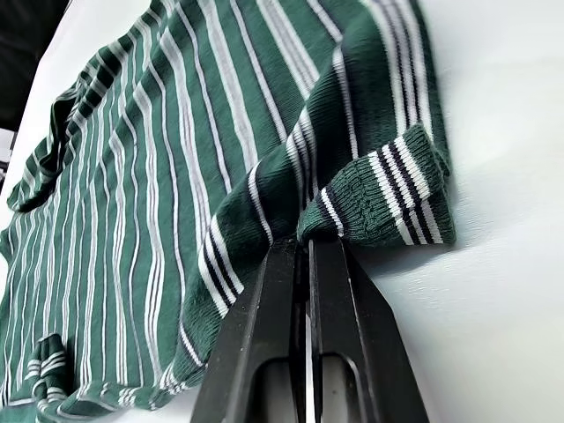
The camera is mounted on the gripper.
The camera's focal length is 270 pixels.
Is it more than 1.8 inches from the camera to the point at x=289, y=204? Yes
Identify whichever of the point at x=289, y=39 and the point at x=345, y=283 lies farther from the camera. The point at x=289, y=39
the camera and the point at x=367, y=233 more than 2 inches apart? Yes
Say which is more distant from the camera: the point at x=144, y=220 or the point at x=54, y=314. The point at x=54, y=314
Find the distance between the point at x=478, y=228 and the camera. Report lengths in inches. 3.1 inches
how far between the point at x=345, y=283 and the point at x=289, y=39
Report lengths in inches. 4.7 inches
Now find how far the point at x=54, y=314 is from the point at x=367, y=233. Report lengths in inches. 11.9 inches
